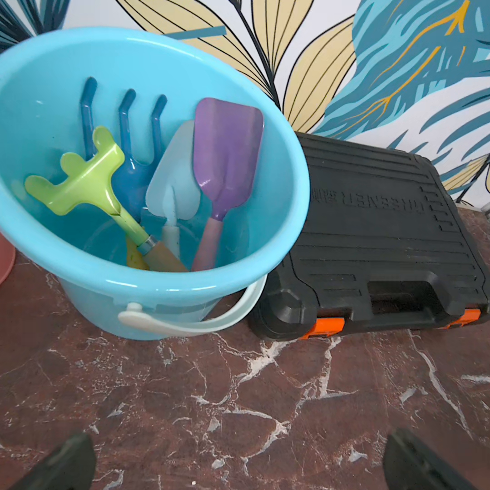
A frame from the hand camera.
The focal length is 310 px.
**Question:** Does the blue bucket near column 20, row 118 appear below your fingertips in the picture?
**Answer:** no

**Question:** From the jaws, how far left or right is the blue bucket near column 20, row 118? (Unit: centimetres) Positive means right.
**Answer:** -14.4

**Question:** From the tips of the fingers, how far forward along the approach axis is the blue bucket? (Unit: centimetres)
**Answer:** 15.9

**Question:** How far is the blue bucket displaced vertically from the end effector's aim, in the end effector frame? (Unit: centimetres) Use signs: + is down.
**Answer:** -8.1

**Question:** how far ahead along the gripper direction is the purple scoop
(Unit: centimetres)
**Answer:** 24.2

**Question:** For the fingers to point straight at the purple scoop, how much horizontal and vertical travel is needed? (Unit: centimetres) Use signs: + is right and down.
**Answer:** -0.9, -7.2

